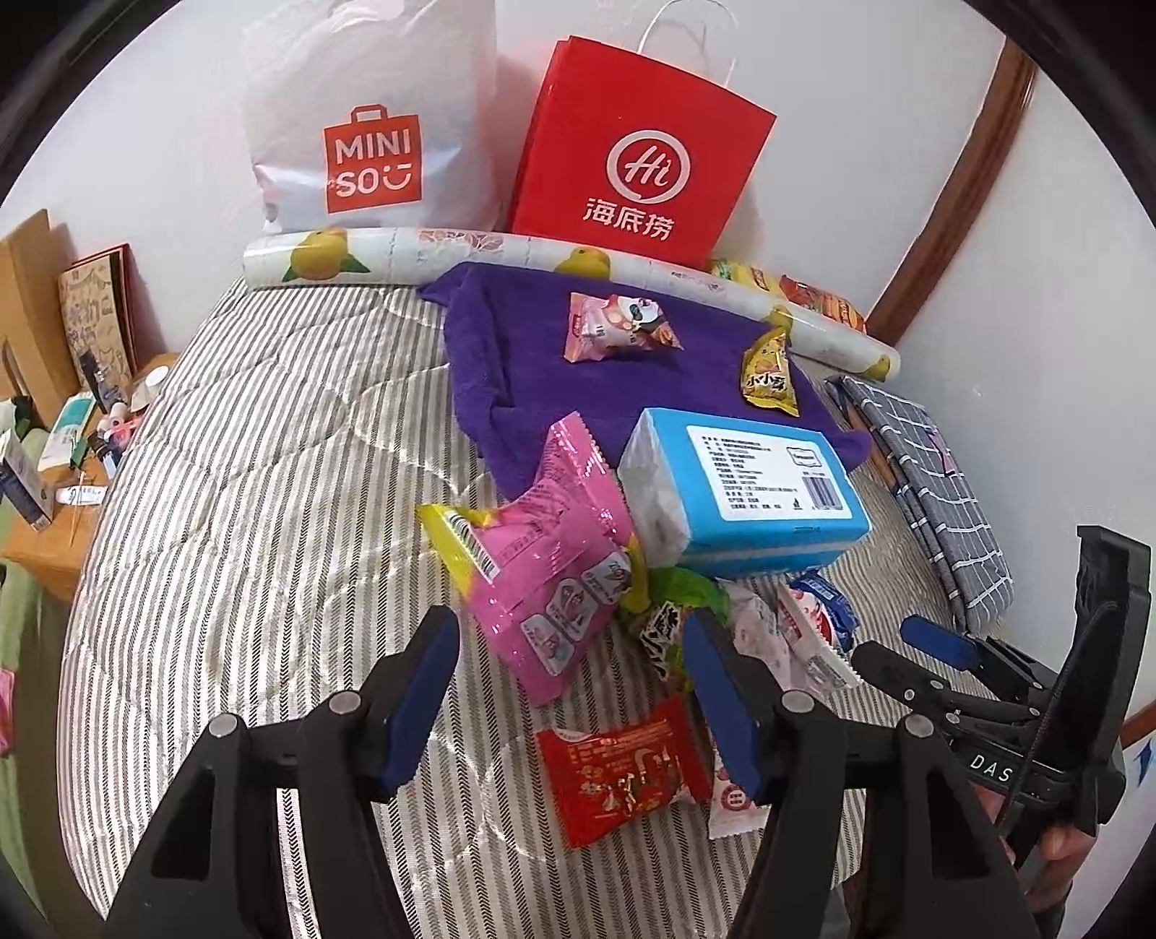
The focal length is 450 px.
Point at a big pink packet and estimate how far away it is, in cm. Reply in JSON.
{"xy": [548, 556], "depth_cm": 17.9}
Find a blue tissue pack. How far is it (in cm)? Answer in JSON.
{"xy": [751, 490], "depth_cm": 22.8}
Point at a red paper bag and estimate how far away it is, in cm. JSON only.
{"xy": [635, 144], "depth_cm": 31.7}
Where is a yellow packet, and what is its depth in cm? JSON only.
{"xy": [768, 370], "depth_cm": 37.7}
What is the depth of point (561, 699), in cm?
19.2
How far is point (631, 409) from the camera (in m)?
0.33
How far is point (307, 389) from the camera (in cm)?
26.3
